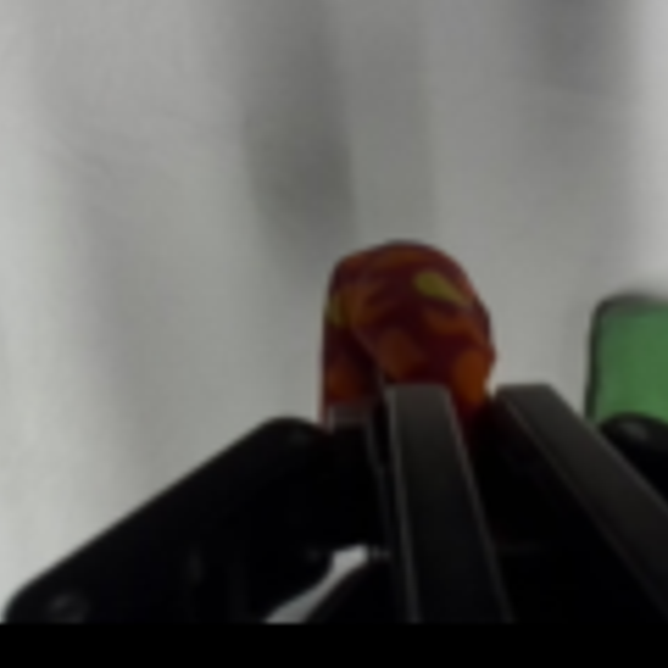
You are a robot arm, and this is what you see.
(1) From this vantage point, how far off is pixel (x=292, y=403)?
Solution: 31.8 centimetres
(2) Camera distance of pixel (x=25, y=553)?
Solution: 31.6 centimetres
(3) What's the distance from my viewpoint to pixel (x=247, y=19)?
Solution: 28.3 centimetres
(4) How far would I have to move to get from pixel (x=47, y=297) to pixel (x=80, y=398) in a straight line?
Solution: 4.9 centimetres
